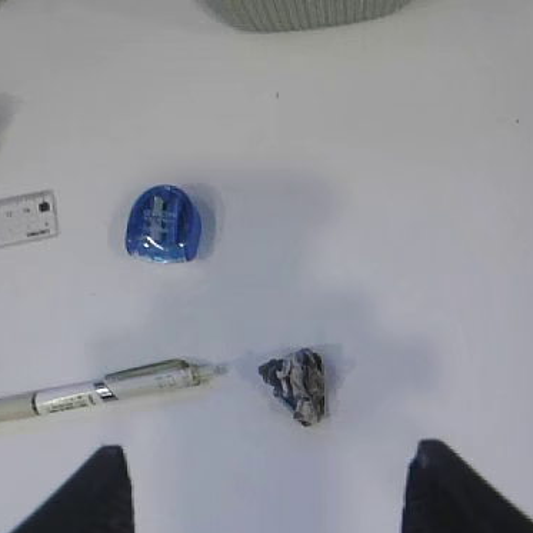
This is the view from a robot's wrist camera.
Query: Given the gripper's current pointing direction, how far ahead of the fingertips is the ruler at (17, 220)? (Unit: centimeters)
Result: Roughly 28.6 centimeters.
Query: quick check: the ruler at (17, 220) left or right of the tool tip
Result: Left, no doubt.
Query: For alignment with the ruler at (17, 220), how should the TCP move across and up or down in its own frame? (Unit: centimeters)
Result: Shift 13.2 centimeters left and 4.1 centimeters down.
